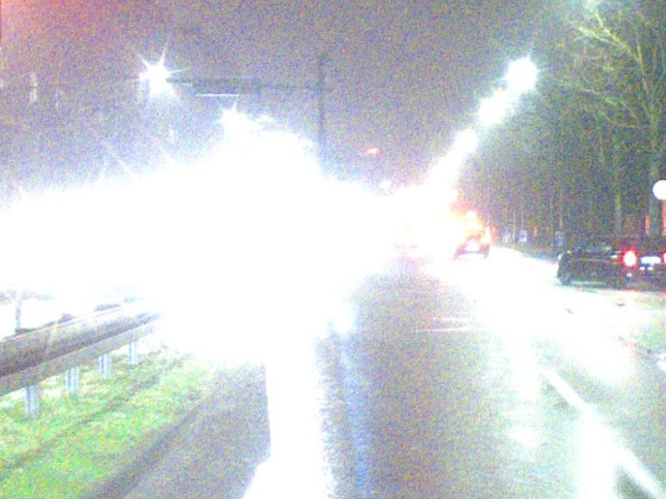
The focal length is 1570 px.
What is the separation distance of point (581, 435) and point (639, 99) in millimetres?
46503

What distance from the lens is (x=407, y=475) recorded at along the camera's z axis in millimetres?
10079

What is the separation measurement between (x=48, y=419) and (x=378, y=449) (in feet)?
7.72

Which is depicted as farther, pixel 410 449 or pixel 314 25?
pixel 314 25

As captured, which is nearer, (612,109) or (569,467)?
(569,467)

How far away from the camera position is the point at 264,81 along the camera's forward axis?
45.6 meters

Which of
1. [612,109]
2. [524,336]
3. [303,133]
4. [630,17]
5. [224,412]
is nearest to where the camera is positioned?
[224,412]

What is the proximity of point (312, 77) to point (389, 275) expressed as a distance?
18.1ft

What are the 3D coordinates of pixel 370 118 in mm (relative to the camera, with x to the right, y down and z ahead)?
(1034, -3337, 42041)

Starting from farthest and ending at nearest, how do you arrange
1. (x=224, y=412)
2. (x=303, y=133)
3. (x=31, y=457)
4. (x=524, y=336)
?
(x=303, y=133), (x=524, y=336), (x=224, y=412), (x=31, y=457)

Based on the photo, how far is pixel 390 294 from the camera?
1672 inches

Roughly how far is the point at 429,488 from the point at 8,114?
60893 mm

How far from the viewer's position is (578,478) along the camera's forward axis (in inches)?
393

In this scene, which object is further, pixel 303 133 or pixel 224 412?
pixel 303 133

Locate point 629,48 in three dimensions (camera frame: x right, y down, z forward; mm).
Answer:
(11038, -7128, 57564)

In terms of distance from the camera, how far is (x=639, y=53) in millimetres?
57648

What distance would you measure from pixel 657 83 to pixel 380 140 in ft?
61.6

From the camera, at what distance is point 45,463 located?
9.09m

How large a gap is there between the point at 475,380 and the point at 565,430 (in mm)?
3881

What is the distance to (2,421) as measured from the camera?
10762 millimetres

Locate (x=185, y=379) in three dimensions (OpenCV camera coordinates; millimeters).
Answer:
(-1308, 1108, 14132)

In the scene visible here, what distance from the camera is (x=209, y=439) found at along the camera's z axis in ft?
38.8

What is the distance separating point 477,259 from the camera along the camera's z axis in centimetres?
7722
